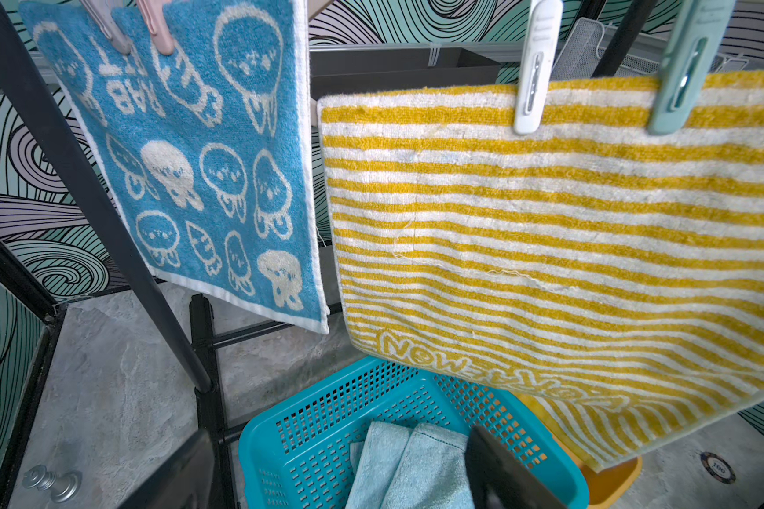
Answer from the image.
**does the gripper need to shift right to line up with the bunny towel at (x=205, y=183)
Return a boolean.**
False

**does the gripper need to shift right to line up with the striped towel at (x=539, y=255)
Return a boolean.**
True

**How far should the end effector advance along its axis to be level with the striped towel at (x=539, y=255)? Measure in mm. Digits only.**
121

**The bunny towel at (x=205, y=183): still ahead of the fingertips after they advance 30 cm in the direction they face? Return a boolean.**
False

